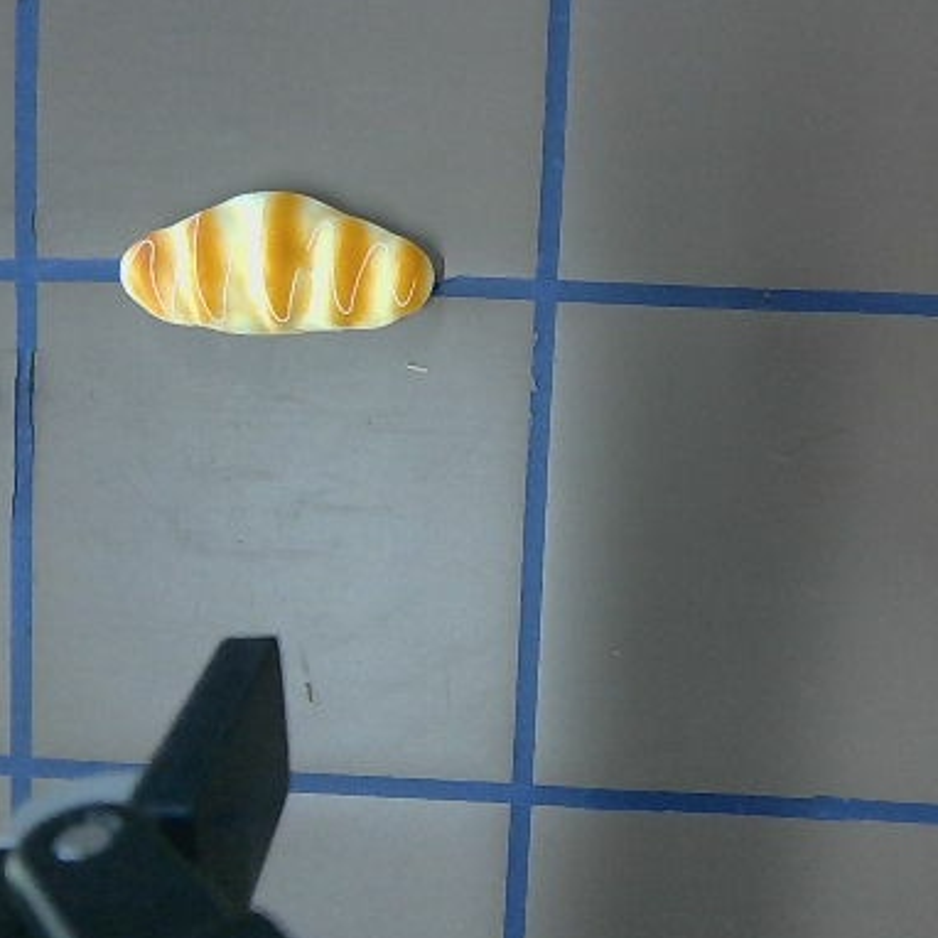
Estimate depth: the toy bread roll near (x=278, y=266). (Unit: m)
0.469 m from the camera.
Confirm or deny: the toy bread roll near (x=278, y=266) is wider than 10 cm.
no
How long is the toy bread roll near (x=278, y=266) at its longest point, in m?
Approximately 0.130 m.
